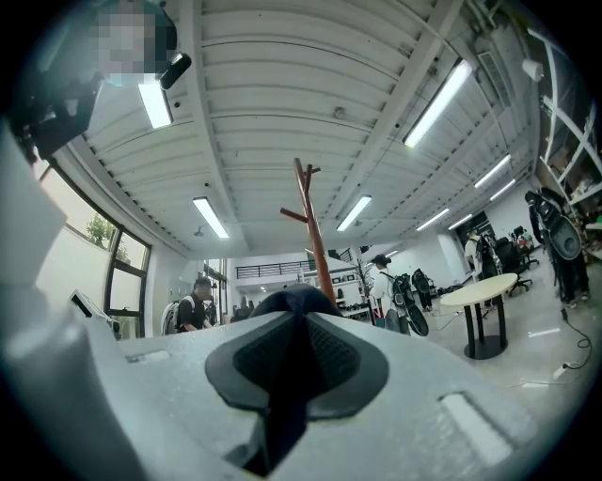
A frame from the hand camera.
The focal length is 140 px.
coat rack position in the image = [314, 229]
estimated depth of the surface at [292, 182] = 2.1 m
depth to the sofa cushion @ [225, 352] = Not in frame
which farther the surface at [285, 151] vs the surface at [324, 183] = The surface at [324, 183]
